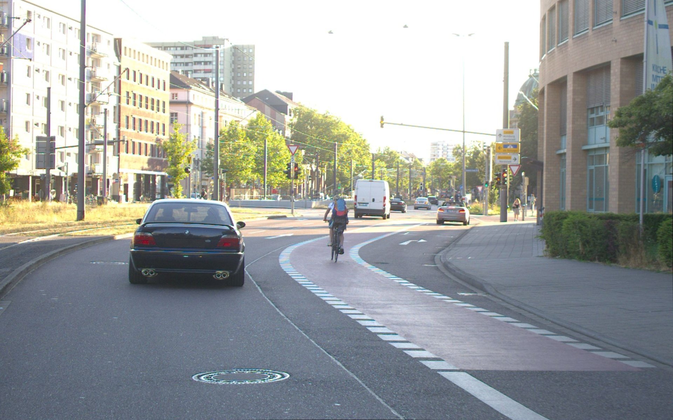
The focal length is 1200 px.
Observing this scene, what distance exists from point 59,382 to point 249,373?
152 centimetres

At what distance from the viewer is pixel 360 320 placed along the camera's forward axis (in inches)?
555

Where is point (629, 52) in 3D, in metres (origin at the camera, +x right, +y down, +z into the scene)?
(11.34, -5.85, 46.09)

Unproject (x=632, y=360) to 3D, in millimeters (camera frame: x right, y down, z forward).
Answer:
(2789, 1437, 11211)

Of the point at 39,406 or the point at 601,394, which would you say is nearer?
the point at 39,406

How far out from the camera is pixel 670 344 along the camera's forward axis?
1251cm

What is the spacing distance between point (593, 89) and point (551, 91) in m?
10.9

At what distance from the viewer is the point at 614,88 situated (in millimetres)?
49215

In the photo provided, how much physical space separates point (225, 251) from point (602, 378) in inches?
356

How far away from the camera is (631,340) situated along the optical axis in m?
12.7

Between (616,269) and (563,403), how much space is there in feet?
49.2

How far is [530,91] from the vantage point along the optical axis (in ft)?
252

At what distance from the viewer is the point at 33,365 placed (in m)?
10.1

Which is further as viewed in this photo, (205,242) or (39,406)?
(205,242)

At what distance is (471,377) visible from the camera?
9.80m

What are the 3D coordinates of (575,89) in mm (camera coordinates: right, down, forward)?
(11227, -5372, 55931)

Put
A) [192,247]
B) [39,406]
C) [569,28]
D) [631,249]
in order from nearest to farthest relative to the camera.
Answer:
[39,406], [192,247], [631,249], [569,28]

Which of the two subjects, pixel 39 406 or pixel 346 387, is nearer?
pixel 39 406

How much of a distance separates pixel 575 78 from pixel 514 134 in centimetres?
2180

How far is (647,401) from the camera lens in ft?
29.1

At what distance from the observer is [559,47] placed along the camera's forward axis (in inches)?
2248

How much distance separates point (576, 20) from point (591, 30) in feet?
8.79

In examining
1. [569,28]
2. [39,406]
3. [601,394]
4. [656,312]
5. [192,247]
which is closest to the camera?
[39,406]
